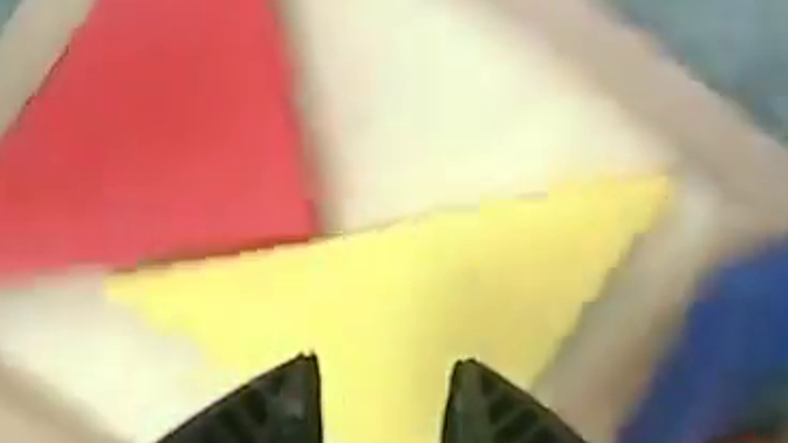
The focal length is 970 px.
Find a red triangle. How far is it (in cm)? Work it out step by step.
Position in the image: (153, 129)
Edges: (66, 51), (318, 225)
Size in the image = sqrt((318 - 66)**2 + (225 - 51)**2) = 306 px
Actual size ~ 5.0 cm
Distance from the camera = focal length * actual size / size in the image = 970 * 5.0 / 306 = 15.8 cm
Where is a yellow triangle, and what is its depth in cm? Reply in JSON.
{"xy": [399, 300], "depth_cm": 16.7}
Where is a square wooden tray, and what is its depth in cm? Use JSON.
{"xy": [16, 39], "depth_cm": 16.0}
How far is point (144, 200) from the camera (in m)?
0.162
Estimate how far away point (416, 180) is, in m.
0.166
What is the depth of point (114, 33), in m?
0.160
